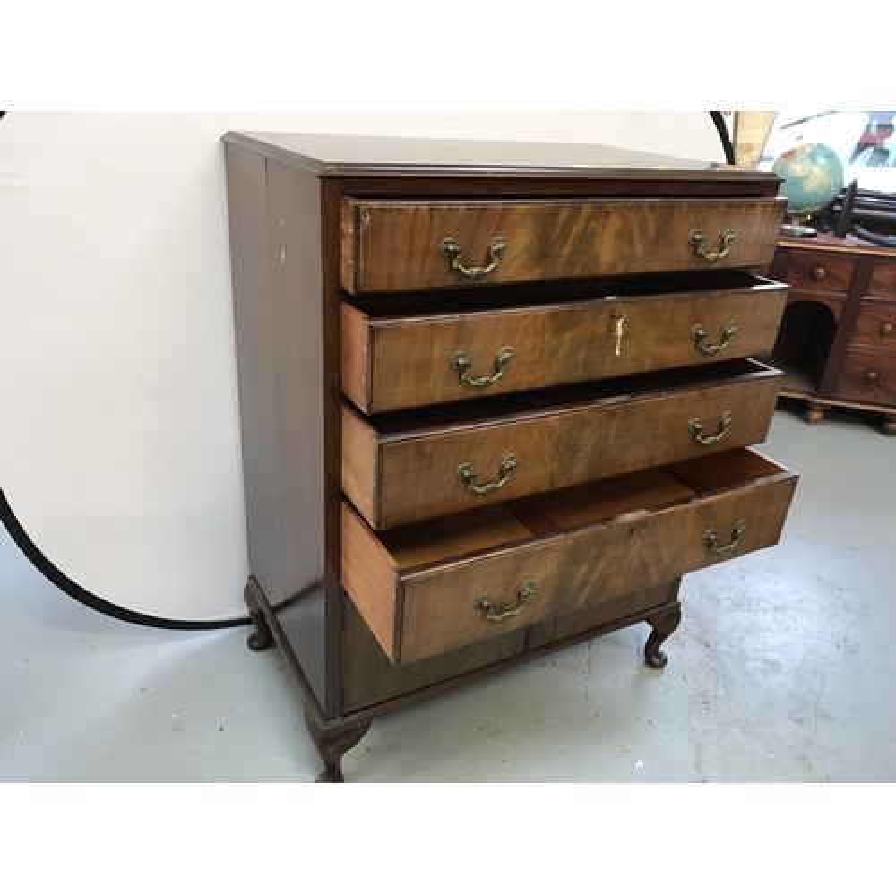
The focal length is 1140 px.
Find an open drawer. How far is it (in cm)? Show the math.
Pixel: (558, 549)
Endpoints: (353, 603), (794, 488)
Apparent span = sqrt((794 - 353)^2 + (603 - 488)^2) = 456 px
Physical span: about 79.3 cm
Depth = focal length * physical span / apparent span = 1140 * 79.3 / 456 = 198.2 cm
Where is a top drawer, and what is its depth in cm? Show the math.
Pixel: (545, 241)
Endpoints: (344, 248), (778, 230)
Apparent span = sqrt((778 - 344)^2 + (248 - 230)^2) = 434 px
Physical span: about 68.5 cm
Depth = focal length * physical span / apparent span = 1140 * 68.5 / 434 = 179.9 cm
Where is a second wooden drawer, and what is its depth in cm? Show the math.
Pixel: (551, 343)
Endpoints: (343, 368), (780, 314)
Apparent span = sqrt((780 - 343)^2 + (368 - 314)^2) = 440 px
Physical span: about 71.8 cm
Depth = focal length * physical span / apparent span = 1140 * 71.8 / 440 = 186.0 cm
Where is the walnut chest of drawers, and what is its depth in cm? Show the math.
Pixel: (488, 402)
Endpoints: (284, 649), (692, 165)
Apparent span = sqrt((692 - 284)^2 + (649 - 165)^2) = 633 px
Physical span: about 107.1 cm
Depth = focal length * physical span / apparent span = 1140 * 107.1 / 633 = 192.9 cm
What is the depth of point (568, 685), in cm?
246.2
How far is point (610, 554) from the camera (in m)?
2.003
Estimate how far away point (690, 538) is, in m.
2.091
